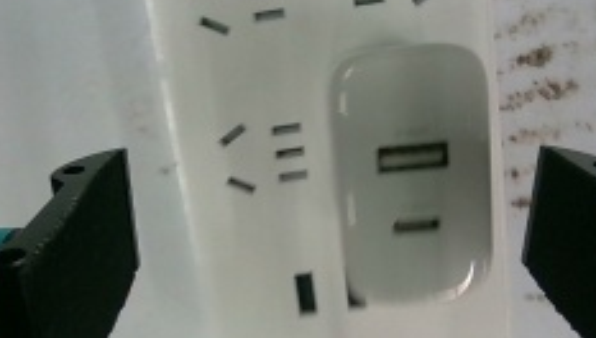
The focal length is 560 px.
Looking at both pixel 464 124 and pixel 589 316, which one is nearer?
pixel 589 316

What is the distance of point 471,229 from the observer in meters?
0.150

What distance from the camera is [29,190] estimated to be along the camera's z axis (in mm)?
180

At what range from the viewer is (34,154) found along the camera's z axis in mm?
178

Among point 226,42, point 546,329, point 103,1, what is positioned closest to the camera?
point 226,42

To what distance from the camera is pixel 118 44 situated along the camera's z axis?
17.1 centimetres

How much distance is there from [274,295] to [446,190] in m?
0.055

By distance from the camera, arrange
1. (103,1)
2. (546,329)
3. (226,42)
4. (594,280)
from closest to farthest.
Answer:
(594,280) → (226,42) → (103,1) → (546,329)

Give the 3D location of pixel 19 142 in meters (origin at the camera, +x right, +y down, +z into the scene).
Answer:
(-0.091, -0.009, 0.177)

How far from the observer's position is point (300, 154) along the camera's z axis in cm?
14.9

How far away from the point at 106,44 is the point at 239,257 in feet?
0.257

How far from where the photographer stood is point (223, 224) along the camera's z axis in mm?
152

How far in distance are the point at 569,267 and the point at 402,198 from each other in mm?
56

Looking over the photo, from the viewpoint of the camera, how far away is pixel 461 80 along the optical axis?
5.60 inches

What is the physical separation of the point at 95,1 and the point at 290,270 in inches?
3.95

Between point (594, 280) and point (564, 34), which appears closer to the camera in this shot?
point (594, 280)

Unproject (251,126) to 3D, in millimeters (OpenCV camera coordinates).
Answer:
(-12, -11, 147)

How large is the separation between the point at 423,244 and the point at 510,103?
0.056m

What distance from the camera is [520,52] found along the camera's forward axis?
17.2cm

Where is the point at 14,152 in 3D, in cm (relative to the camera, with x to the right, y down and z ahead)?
(-9.3, -0.5, 17.8)

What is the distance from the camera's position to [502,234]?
0.509ft

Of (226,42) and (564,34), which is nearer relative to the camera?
(226,42)

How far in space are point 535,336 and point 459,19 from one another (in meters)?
0.114
